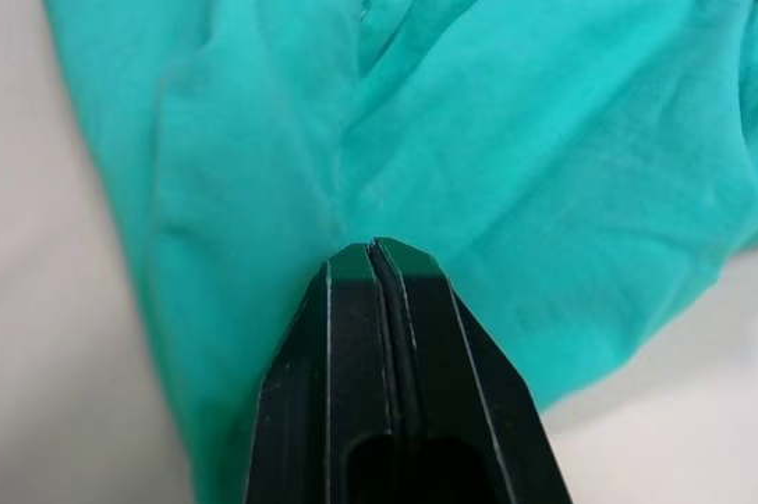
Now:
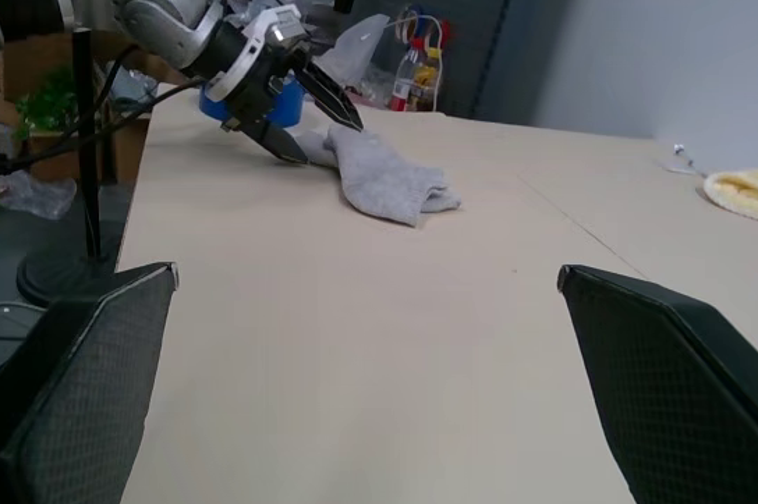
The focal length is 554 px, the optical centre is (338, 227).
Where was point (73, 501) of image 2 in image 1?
on the gripper
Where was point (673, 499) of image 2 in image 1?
on the gripper
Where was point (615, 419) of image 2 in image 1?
on the gripper
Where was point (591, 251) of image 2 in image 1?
out of view
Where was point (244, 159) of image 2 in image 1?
out of view
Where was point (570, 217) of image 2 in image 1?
out of view
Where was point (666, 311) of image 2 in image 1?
on the gripper
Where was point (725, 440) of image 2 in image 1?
on the gripper
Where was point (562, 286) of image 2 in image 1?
on the gripper
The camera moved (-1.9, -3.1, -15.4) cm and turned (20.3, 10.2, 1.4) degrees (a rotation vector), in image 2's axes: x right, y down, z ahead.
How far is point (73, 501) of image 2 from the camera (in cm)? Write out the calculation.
Match in image 1: it moves with the camera, so can't triangulate
Estimated depth ≈ 6.3 cm
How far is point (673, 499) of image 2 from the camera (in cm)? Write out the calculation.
Match in image 1: it moves with the camera, so can't triangulate
Estimated depth ≈ 7.0 cm
